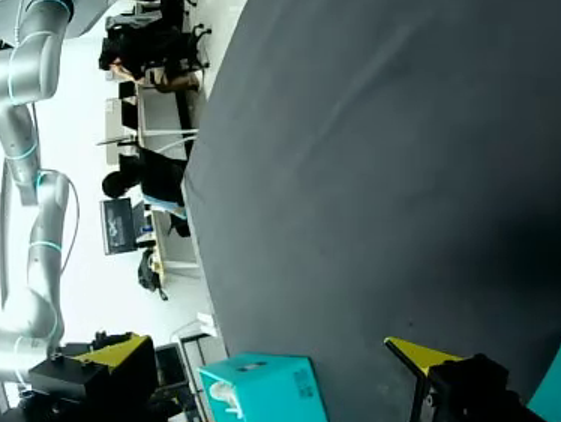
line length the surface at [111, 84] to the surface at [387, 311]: 4320mm
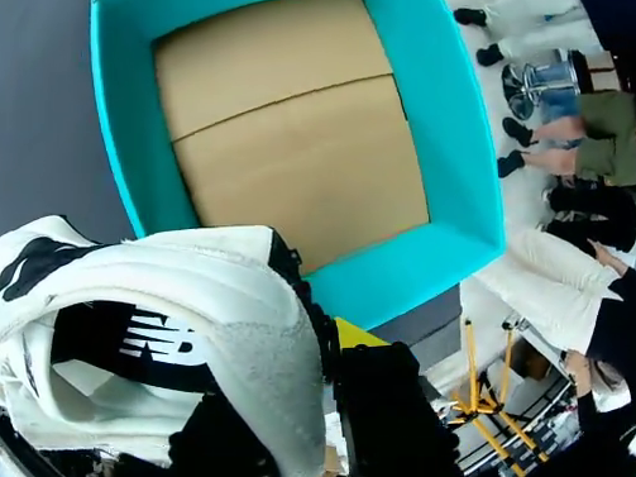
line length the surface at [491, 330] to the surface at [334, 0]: 2167mm
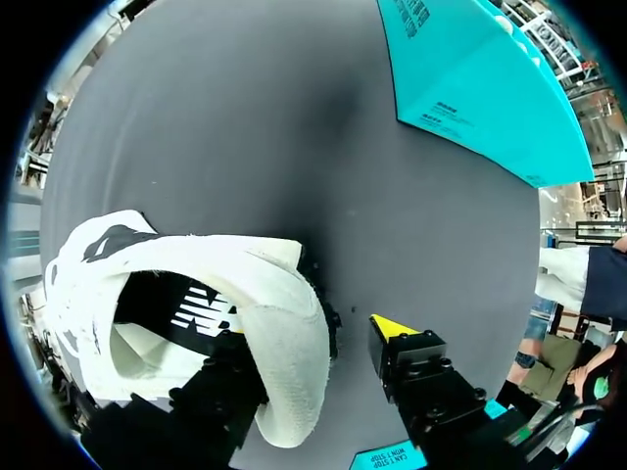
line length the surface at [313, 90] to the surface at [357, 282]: 172mm
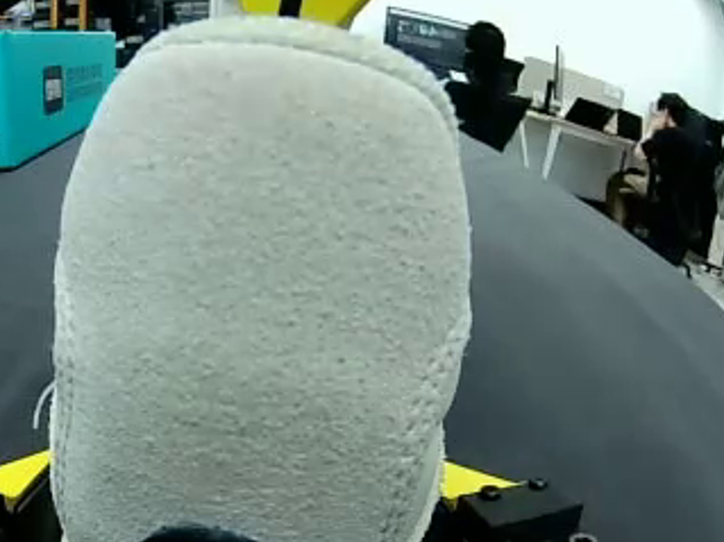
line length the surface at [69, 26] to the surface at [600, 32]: 3713mm
